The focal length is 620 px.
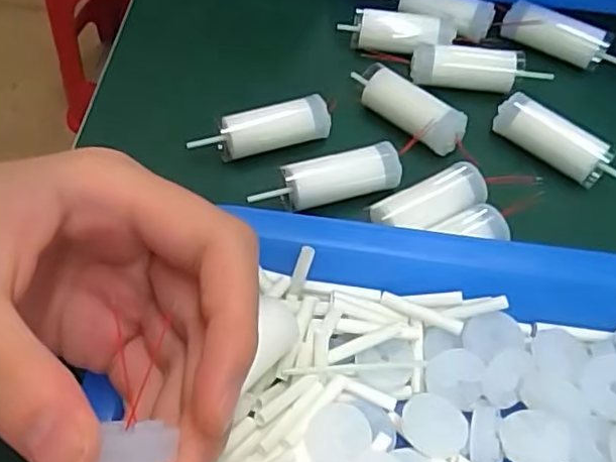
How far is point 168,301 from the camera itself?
0.526 ft

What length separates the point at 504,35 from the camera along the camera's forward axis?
1.111 feet

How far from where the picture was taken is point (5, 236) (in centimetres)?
14.8

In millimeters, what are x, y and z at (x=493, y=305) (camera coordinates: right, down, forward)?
(66, 26, 230)

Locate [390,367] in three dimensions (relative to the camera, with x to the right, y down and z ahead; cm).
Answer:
(2.8, 4.7, 22.1)

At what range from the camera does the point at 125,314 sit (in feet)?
0.56

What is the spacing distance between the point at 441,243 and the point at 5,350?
0.513 ft

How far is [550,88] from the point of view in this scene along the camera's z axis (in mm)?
318

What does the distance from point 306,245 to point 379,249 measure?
2.7 centimetres

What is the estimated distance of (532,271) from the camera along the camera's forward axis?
0.769 feet

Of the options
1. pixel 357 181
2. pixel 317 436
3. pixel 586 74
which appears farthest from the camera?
pixel 586 74

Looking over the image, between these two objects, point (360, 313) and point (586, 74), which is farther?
point (586, 74)

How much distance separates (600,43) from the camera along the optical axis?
32.4 cm

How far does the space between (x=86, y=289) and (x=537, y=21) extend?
269 mm

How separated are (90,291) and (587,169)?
223mm

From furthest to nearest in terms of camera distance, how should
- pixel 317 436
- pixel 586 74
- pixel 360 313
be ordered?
pixel 586 74 → pixel 360 313 → pixel 317 436

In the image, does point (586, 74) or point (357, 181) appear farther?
point (586, 74)

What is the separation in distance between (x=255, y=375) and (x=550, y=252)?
0.12 metres

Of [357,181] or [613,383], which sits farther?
[357,181]

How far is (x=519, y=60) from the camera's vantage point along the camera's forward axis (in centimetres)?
31.4

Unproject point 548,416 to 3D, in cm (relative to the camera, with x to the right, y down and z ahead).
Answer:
(7.6, 5.9, 20.8)

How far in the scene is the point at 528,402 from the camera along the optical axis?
8.38 inches

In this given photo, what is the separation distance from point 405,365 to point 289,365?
0.134 feet
